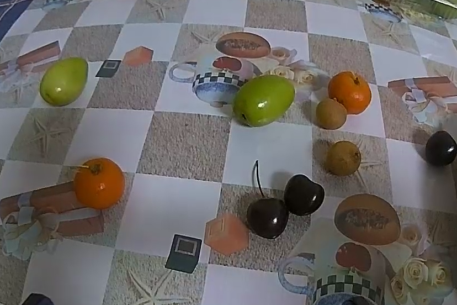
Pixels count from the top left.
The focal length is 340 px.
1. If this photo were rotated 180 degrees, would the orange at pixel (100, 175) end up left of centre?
No
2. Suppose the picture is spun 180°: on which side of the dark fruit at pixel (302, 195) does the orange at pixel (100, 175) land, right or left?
Right
